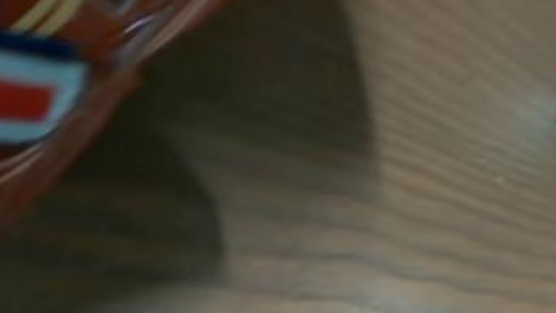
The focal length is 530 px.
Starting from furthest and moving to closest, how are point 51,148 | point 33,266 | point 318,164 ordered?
point 318,164
point 33,266
point 51,148

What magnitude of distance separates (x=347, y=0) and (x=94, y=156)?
5.9cm

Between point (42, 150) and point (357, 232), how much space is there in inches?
3.32

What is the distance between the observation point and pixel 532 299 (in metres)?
0.21

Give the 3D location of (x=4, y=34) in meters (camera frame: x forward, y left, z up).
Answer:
(0.059, 0.027, 0.012)

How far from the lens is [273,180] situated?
114mm

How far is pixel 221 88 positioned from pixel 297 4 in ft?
0.07

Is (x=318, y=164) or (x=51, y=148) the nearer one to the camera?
(x=51, y=148)

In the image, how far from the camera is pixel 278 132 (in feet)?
0.37

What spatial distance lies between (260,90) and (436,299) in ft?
0.33

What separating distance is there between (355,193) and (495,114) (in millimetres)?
57

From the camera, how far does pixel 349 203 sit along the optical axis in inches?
5.06

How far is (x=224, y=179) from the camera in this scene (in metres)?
0.11

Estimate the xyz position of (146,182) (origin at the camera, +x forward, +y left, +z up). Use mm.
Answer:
(99, 23, -5)

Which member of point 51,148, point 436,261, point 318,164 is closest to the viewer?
point 51,148

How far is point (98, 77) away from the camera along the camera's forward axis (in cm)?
6.7

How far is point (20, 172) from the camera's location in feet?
0.22

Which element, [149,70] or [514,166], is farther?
[514,166]

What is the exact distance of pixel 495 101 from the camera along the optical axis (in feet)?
0.50

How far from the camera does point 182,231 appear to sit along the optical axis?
10.6 centimetres

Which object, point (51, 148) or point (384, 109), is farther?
point (384, 109)

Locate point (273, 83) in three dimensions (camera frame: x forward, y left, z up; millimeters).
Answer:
(107, 1, 14)

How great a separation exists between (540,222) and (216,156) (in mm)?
144
